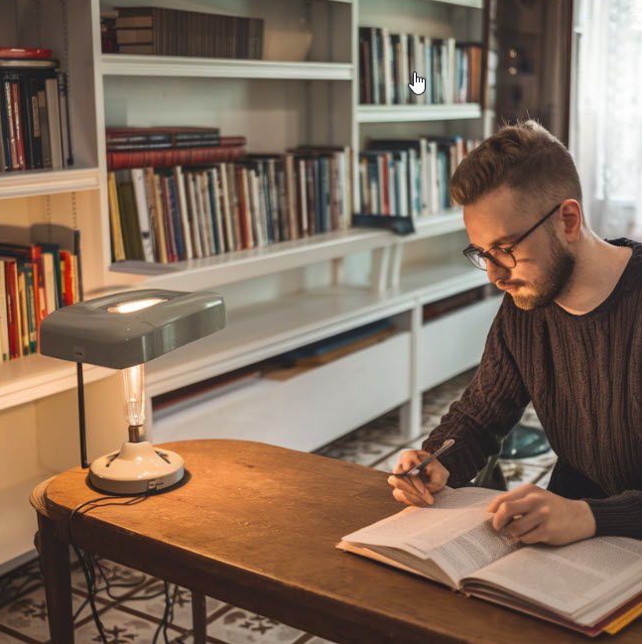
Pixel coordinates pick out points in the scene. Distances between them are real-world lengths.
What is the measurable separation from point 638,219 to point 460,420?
11.1 ft

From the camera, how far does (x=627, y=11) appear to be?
459 centimetres

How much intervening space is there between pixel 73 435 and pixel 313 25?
1.80 m

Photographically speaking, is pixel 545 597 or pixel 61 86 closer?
pixel 545 597

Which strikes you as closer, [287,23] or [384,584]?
[384,584]

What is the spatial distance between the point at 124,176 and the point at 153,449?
4.14 ft

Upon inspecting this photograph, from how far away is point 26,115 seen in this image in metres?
2.41

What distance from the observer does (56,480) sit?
165 cm

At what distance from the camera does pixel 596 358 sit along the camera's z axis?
5.01 feet

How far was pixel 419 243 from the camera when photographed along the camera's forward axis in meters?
4.51

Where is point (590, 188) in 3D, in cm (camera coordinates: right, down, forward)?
(137, -68, 485)

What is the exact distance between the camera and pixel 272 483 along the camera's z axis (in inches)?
62.9

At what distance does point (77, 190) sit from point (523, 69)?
8.71ft

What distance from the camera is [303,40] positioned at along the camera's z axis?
11.7ft

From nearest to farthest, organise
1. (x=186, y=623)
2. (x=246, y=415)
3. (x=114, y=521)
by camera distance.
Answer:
(x=114, y=521)
(x=186, y=623)
(x=246, y=415)

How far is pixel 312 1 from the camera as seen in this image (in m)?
3.54

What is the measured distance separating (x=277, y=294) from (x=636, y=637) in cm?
269

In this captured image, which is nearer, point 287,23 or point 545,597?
point 545,597

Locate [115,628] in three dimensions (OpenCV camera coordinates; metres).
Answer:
(-0.51, 0.76, 2.34)

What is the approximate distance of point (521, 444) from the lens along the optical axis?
11.5 ft

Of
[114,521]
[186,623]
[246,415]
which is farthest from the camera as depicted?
[246,415]

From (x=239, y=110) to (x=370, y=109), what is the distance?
57cm

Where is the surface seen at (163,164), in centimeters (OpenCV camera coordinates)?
(-47, -47, 288)
